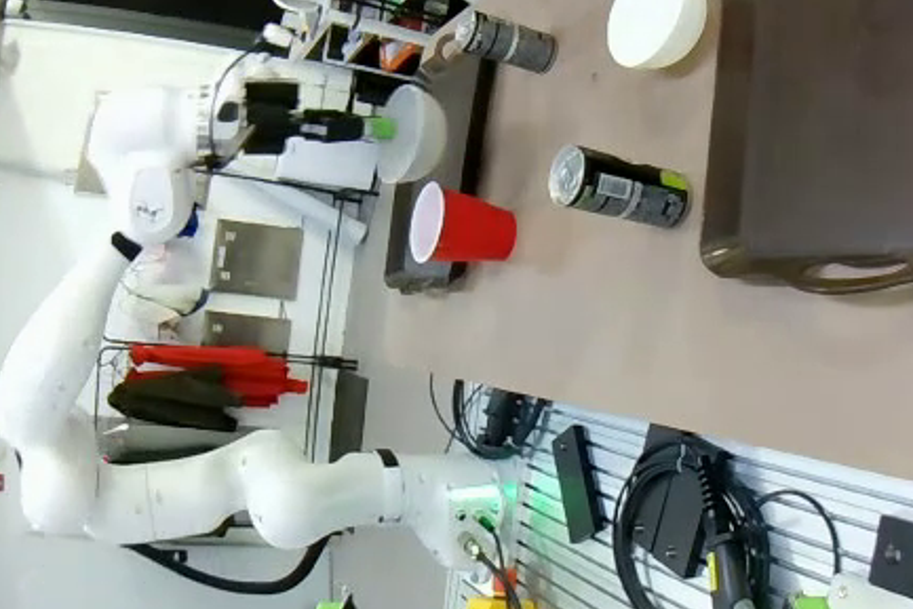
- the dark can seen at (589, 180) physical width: 5 cm.
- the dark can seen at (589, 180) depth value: 59 cm.
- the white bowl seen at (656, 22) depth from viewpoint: 62 cm.
